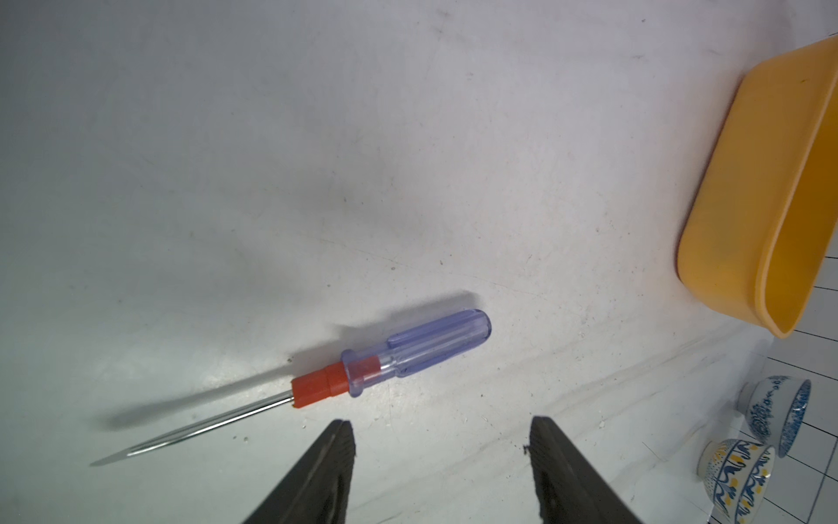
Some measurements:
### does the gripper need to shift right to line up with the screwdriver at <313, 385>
no

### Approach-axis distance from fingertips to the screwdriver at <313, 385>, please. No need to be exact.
About 1 inch, forward only.

